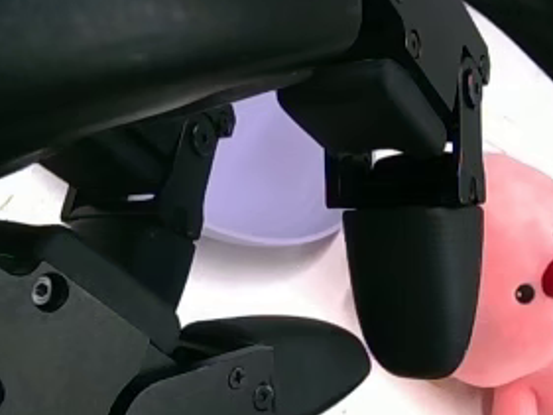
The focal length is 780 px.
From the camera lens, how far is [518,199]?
355mm

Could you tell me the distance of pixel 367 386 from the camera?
1.288ft

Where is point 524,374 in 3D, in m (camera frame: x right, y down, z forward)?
(0.129, 0.087, 0.391)

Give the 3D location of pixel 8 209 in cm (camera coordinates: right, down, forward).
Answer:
(-10.4, 0.1, 32.2)

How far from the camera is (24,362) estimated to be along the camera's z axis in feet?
0.30

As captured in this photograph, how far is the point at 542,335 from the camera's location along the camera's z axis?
0.37 metres

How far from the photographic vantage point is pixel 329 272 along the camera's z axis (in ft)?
1.37

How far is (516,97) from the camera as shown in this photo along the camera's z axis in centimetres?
66.4

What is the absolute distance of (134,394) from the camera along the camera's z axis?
103 millimetres

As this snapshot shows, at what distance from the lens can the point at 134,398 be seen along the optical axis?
0.336 feet

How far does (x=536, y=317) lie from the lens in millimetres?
364
